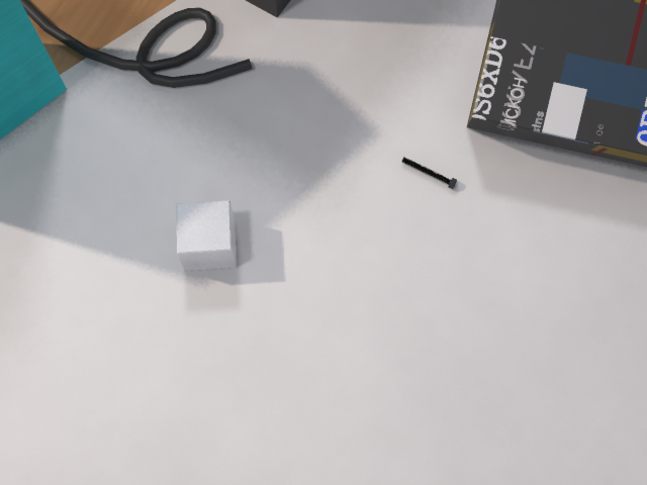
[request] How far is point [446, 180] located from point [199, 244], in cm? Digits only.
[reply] 12
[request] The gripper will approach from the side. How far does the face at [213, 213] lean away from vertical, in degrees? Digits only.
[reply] 90
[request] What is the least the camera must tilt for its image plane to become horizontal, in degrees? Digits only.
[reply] 21
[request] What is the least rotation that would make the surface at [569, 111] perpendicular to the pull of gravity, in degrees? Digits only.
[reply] 20
